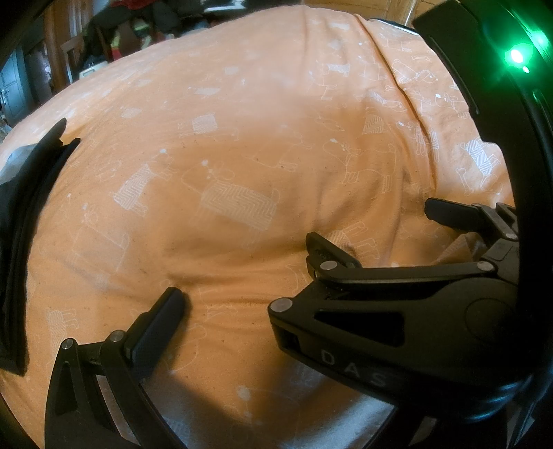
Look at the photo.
**Question:** How far is the surface at (x=211, y=53) from where the picture was taken? Roughly is fine.
**Answer:** 26 cm

**Question:** From the camera, how far is the surface at (x=132, y=281)? Roughly is fine.
**Answer:** 11 cm

**Question:** From this vantage point, how far off is the surface at (x=125, y=115)? Roughly is fine.
**Answer:** 19 cm

**Question:** Check whether the distance from the camera to the surface at (x=164, y=89) is below 9 cm. Reply YES or NO.
**Answer:** NO

**Question:** Next, the distance between the surface at (x=125, y=115) and the surface at (x=211, y=53). Roughly is fine.
**Answer:** 19 cm

